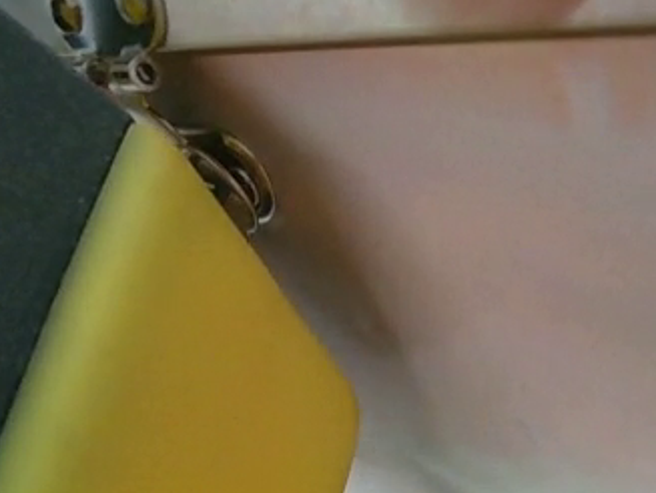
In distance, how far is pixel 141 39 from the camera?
9.3cm

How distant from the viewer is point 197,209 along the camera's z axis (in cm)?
6.4

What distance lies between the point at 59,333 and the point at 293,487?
2.9cm

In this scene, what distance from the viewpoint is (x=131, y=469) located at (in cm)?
5.7

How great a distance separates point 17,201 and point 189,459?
0.94 inches

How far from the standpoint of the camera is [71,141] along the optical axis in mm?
60

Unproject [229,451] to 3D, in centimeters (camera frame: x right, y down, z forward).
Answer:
(-0.8, 1.8, 6.6)

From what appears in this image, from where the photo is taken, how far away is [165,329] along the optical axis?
0.06 m

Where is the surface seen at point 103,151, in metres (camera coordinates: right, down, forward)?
(-0.017, -0.007, 0.062)

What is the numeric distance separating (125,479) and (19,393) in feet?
0.03

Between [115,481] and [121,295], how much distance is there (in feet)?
0.04

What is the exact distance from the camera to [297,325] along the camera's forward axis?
0.244 ft

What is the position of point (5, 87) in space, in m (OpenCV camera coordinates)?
(-0.023, -0.012, 0.058)

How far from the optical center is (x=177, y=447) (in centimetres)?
6.1

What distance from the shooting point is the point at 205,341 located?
64mm

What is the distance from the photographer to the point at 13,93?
59mm
